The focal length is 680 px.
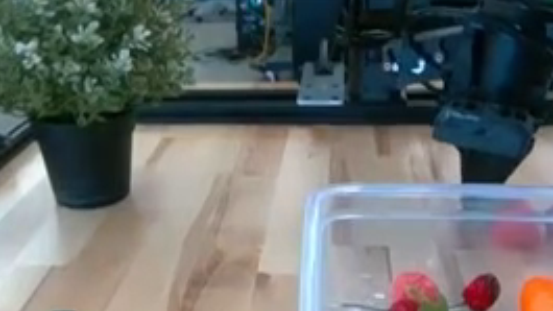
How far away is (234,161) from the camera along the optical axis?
615 millimetres

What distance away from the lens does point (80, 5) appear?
0.458 meters

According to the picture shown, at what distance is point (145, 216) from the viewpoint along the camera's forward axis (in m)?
0.518

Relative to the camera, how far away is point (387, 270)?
0.416 m

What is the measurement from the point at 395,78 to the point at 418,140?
77 mm

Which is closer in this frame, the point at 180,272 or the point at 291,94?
the point at 180,272

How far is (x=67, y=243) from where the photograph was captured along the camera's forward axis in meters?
0.479

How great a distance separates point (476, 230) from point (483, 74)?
0.093m

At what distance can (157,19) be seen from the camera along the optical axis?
48.4 cm

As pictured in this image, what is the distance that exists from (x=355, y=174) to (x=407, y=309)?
236 mm

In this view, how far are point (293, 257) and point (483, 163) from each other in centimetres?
14.5

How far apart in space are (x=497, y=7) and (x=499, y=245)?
0.141 meters

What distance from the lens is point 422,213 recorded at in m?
0.407

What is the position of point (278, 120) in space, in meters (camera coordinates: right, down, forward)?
(0.000, -0.035, 0.710)

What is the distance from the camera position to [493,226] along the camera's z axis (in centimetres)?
40.8

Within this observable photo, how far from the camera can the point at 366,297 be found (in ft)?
1.281

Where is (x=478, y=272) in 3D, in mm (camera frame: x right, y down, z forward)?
(119, 70, 412)

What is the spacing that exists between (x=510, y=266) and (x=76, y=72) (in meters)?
0.309

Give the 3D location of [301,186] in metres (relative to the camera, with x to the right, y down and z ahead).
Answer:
(0.019, 0.027, 0.566)
